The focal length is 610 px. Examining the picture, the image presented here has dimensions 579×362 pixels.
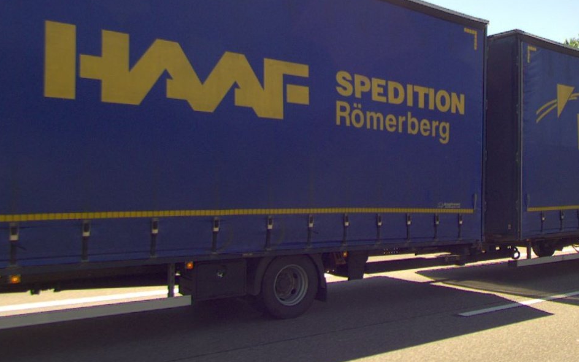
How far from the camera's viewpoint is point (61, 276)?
6334mm

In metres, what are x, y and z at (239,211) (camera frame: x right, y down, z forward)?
(-0.51, 0.30, 6.54)

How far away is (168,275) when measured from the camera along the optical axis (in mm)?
6914

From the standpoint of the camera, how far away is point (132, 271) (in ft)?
20.6

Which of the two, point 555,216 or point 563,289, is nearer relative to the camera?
point 563,289

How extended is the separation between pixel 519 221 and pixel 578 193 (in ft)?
5.17

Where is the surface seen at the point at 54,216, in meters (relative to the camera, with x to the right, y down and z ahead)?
(-2.00, 0.30, 5.62)

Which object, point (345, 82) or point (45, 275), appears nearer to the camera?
point (45, 275)

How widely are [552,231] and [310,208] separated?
5.00 m

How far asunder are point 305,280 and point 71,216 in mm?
2903

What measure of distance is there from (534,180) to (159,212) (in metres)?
6.18

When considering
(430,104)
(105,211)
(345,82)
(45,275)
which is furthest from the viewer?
(430,104)

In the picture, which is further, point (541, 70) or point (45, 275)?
point (541, 70)

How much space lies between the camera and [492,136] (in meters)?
8.87

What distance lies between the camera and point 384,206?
768 cm

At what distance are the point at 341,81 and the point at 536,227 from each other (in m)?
4.43

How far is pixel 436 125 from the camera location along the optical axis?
8.25m

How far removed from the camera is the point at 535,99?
31.2 feet

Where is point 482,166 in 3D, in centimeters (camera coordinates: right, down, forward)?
(286, -21, 875)

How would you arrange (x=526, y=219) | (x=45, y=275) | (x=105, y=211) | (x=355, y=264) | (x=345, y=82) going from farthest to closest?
(x=526, y=219) > (x=355, y=264) > (x=345, y=82) > (x=45, y=275) > (x=105, y=211)

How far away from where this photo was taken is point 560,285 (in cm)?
888

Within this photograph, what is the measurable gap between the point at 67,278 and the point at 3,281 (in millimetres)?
524

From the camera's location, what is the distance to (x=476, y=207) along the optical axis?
8679mm
